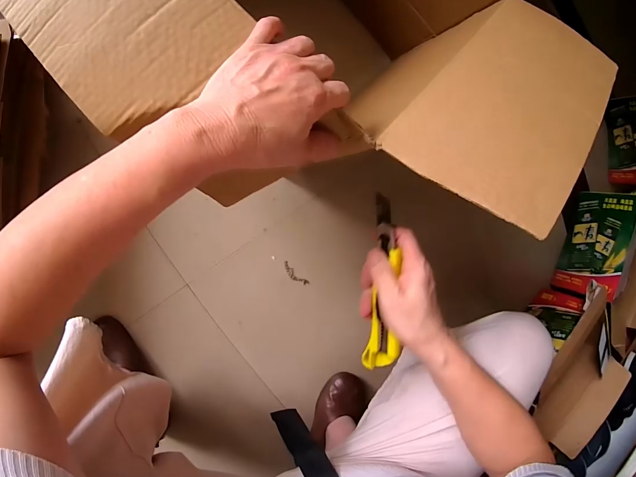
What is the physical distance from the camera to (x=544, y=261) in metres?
0.751

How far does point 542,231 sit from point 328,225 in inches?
15.94

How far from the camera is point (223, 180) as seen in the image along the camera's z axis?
0.326 meters

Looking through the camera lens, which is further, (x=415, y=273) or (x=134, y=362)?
(x=134, y=362)

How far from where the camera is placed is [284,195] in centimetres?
57.3

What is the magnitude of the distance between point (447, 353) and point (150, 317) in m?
0.451

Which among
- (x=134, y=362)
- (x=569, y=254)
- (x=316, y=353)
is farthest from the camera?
(x=569, y=254)

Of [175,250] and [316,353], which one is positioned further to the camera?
[316,353]

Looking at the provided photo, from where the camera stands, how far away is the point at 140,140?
0.623 ft

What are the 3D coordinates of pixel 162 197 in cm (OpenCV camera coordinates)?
(-8.8, -2.4, 19.1)

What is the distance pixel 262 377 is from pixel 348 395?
15.7 centimetres

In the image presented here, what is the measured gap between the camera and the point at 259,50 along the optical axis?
217 mm

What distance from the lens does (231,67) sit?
0.220 meters

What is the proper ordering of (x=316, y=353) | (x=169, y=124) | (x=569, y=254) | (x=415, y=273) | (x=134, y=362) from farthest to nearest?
(x=569, y=254), (x=316, y=353), (x=134, y=362), (x=415, y=273), (x=169, y=124)

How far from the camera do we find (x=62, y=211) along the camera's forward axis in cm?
16.3

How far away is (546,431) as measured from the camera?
57.0cm

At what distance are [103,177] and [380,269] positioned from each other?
24.3 centimetres

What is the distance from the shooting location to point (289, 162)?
236mm

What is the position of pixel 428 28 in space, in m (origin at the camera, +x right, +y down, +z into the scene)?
(0.178, -0.313, 0.461)

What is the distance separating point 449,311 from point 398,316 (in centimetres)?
46.0

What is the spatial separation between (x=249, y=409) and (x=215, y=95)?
1.797ft

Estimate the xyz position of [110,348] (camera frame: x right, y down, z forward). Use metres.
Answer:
(-0.319, 0.174, 0.476)
